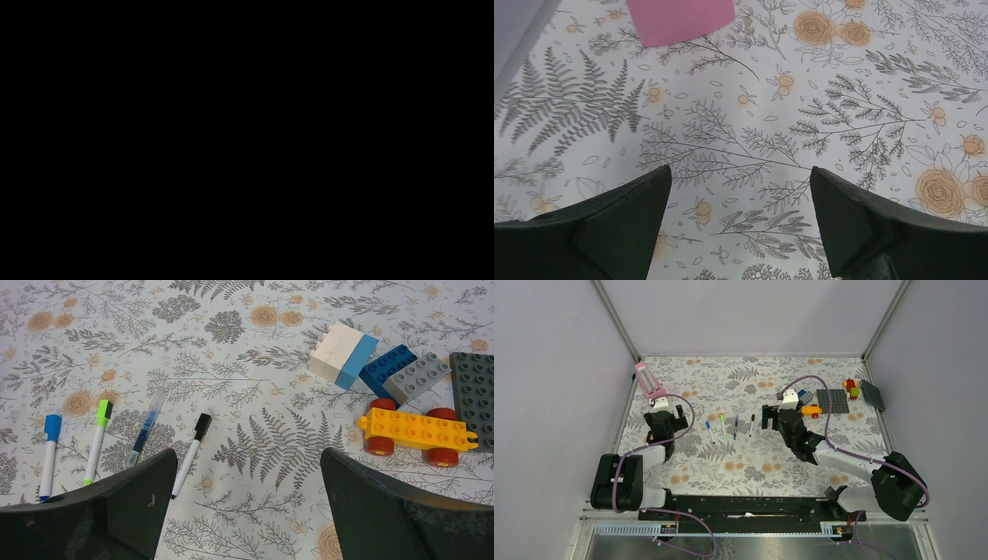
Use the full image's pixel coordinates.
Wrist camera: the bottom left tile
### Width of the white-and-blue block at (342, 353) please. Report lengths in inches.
2.3 in

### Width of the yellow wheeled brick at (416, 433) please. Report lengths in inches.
1.4 in

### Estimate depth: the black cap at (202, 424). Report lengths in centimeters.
30.2 cm

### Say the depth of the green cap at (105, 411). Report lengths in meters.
0.317 m

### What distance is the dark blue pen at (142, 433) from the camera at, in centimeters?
30.8 cm

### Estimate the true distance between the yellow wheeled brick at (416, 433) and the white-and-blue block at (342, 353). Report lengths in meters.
0.121 m

